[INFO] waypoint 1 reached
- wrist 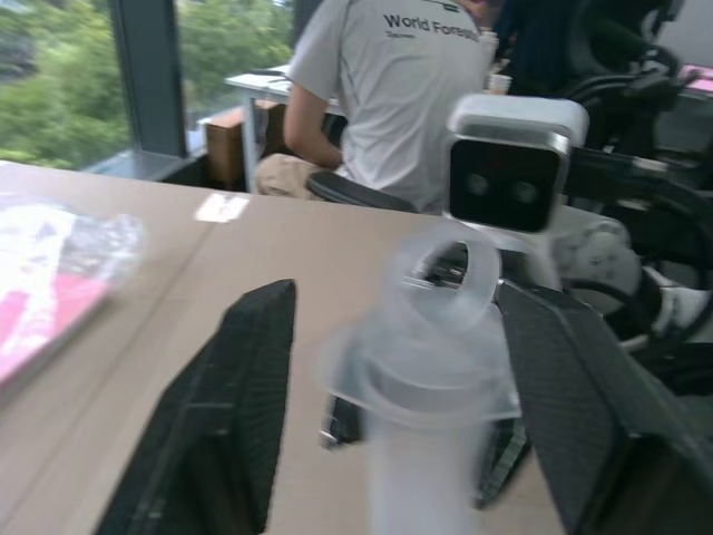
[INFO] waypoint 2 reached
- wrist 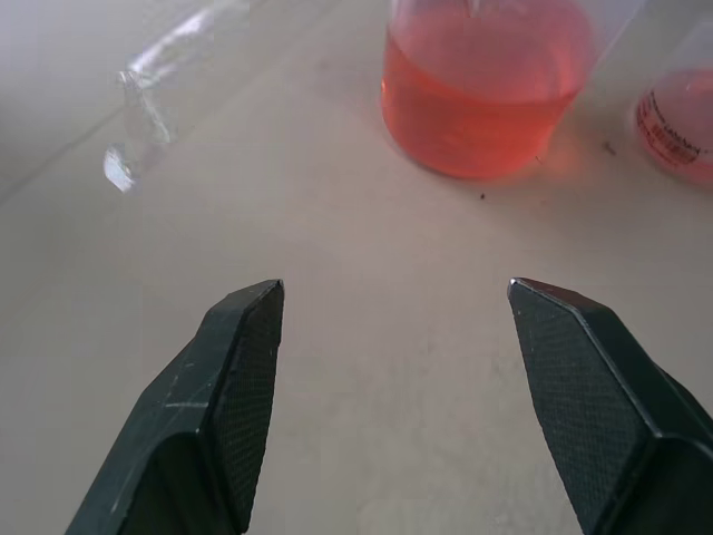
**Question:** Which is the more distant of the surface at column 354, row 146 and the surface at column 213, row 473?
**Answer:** the surface at column 354, row 146

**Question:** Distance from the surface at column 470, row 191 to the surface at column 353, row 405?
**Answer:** approximately 4.2 inches

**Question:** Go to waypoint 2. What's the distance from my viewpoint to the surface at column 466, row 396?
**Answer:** approximately 6.1 inches

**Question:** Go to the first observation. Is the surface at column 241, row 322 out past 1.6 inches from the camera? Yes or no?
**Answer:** yes

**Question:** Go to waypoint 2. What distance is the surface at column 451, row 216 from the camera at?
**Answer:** approximately 7.4 inches

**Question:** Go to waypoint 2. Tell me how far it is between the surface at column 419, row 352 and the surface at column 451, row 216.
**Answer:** approximately 2.5 inches

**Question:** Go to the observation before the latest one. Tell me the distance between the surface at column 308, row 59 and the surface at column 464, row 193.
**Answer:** approximately 34.6 inches

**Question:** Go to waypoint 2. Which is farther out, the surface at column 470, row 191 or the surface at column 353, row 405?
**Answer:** the surface at column 470, row 191

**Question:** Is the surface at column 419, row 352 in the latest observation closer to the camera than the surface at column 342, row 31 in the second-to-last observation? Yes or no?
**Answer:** yes

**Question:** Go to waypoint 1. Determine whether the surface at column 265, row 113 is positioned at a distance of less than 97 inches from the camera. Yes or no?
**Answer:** yes

